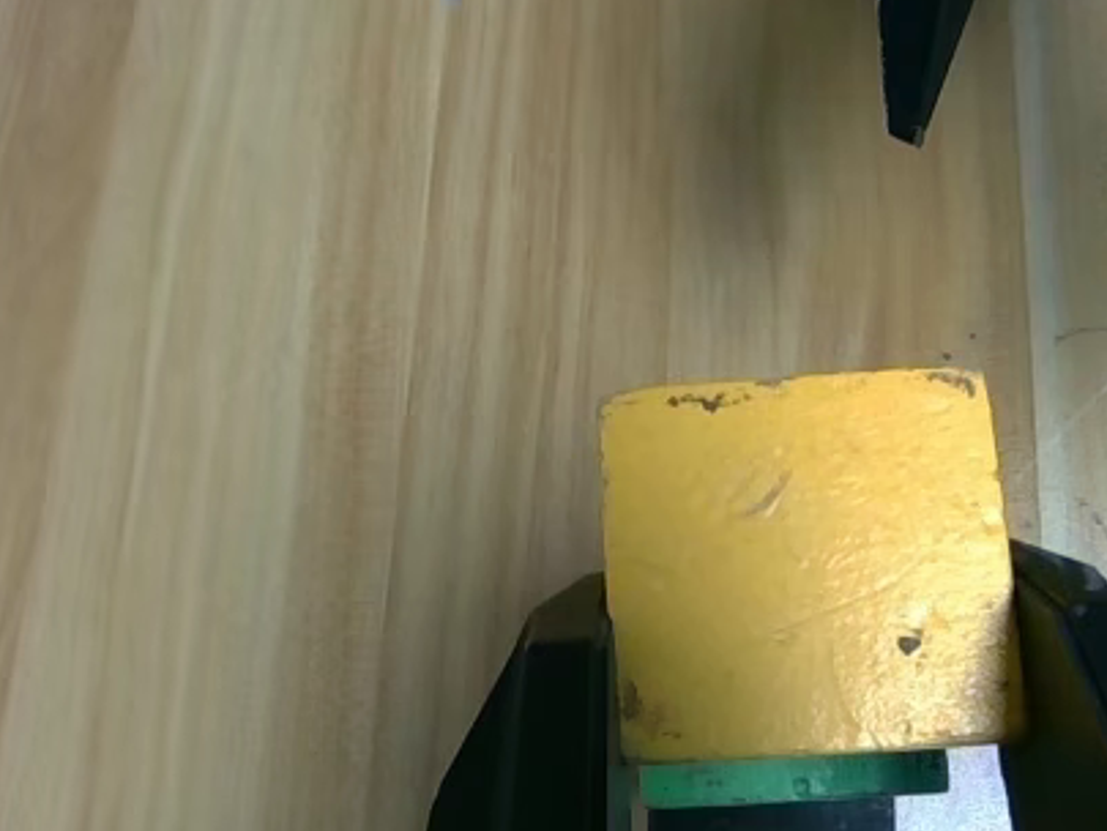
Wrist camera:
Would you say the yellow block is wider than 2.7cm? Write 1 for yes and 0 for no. 1
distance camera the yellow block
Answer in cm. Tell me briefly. The camera is 11.0cm from the yellow block.
